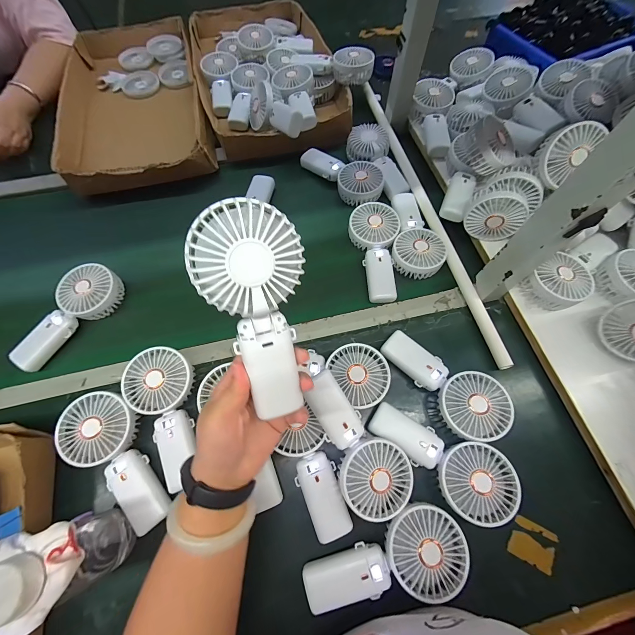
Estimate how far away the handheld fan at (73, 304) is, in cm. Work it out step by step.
Opposite edges: (8, 359), (116, 274)
Real size ≈ 21.5 cm
Size in pixels = √((116 - 8)² + (359 - 274)²) = 137 px
Focal length ≈ 290 px
Depth = focal length × real size / size in pixels = 290 × 21.5 / 137 = 45.5 cm
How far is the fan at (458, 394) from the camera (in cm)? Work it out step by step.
Opposite edges: (396, 330), (503, 437)
Real size ≈ 21.3 cm
Size in pixels = √((503 - 396)² + (437 - 330)²) = 151 px
Depth = focal length × real size / size in pixels = 290 × 21.3 / 151 = 40.9 cm
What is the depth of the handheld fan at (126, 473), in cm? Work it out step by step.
Opposite edges: (65, 408), (168, 511)
Real size ≈ 19.0 cm
Size in pixels = √((168 - 65)² + (511 - 408)²) = 146 px
Depth = focal length × real size / size in pixels = 290 × 19.0 / 146 = 37.7 cm
